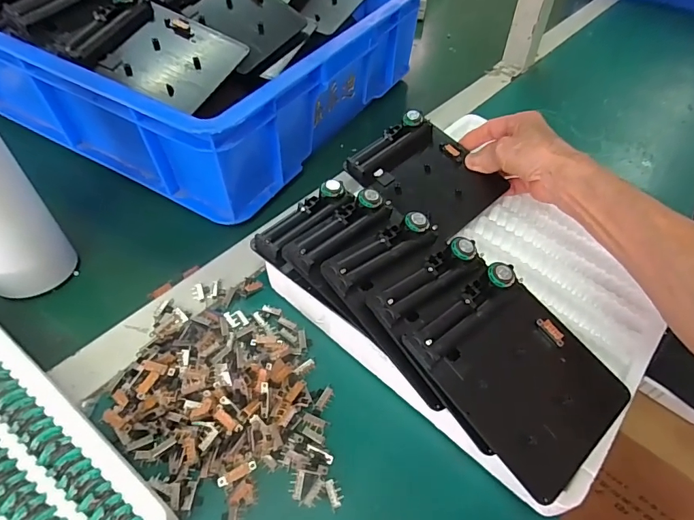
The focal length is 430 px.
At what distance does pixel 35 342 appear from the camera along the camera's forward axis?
0.356 metres

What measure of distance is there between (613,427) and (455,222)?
20.9 centimetres

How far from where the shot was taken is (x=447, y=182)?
0.413m

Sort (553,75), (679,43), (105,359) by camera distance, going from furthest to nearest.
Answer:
(679,43) → (553,75) → (105,359)

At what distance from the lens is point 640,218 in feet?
0.864

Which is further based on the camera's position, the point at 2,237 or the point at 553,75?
the point at 553,75

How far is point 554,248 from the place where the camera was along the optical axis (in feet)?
1.279

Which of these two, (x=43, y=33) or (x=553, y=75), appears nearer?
(x=43, y=33)

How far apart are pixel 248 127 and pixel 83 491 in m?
0.280

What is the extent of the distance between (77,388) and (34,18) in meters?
0.339

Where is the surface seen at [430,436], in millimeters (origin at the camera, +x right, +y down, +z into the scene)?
(60, 125, 297)

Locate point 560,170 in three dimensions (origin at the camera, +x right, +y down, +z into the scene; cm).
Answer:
(16.8, -7.0, 31.9)

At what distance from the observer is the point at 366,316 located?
0.305 meters

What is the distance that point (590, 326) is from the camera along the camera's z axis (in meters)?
0.342

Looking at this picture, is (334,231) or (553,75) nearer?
(334,231)

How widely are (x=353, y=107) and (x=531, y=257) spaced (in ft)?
1.006

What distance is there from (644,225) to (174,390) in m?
0.336

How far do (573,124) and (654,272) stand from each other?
39.6 cm

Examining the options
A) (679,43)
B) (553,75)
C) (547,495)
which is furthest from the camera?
(679,43)

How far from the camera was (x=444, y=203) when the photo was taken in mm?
402

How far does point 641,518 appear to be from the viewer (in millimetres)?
765

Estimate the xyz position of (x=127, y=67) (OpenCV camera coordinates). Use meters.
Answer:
(-0.200, -0.178, 0.415)

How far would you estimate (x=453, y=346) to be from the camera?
0.912 feet
